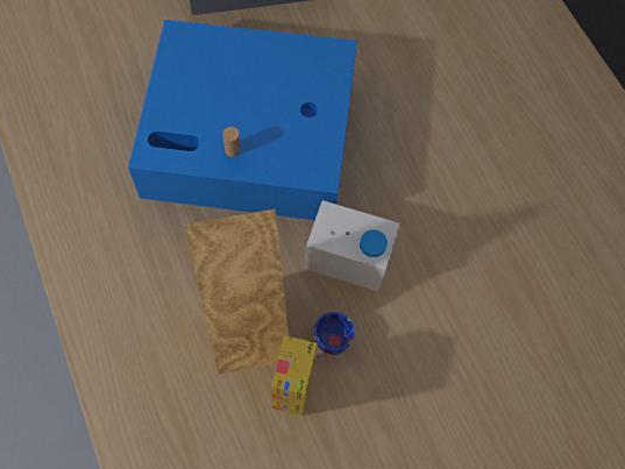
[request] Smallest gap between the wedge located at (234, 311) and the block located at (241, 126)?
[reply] 3.3 inches
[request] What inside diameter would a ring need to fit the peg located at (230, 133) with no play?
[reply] 0.6 inches
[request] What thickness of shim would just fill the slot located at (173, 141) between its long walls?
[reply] 0.8 inches
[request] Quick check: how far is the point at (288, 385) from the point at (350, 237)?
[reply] 6.8 inches
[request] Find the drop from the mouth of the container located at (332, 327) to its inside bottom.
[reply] 0.8 inches
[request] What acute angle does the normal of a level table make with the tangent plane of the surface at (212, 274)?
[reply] 24 degrees
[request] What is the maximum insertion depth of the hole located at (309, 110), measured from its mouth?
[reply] 0.4 inches
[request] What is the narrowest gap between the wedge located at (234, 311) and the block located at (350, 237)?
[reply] 1.5 inches
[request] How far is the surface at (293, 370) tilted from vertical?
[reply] 90 degrees
